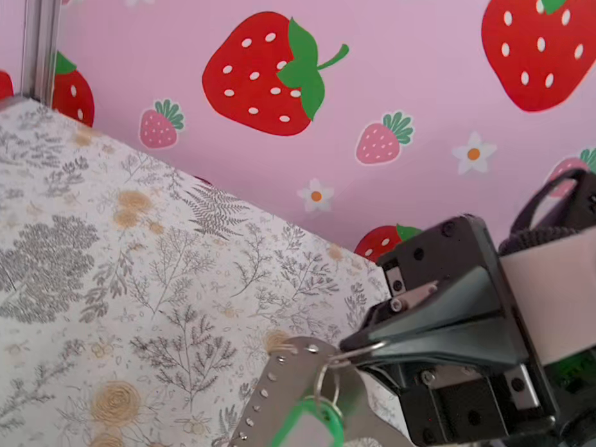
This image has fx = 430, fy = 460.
[INFO] range to point <438, 249>: 9.0 inches
[INFO] point <342, 136>/point <480, 238> farther from lens: point <342, 136>
[INFO] 3D dist point <323, 172> to point <342, 136>: 2.6 inches
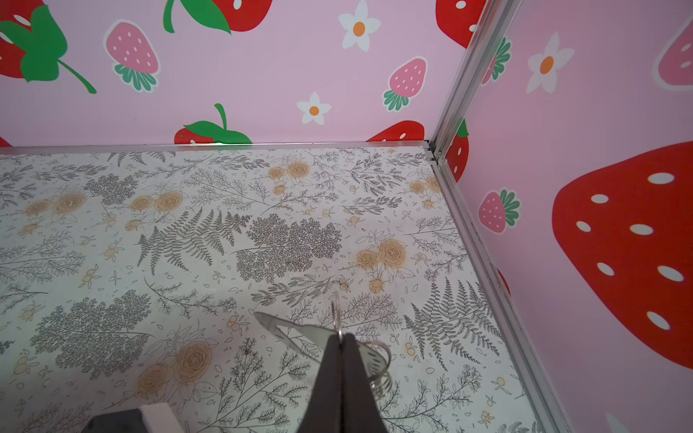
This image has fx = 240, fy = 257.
[INFO] range to point <408, 197>: 17.1 inches
[INFO] point <350, 296>/point <217, 218> farther from lens: point <217, 218>
[INFO] 3D dist point <408, 197> to point <350, 296>: 7.8 inches
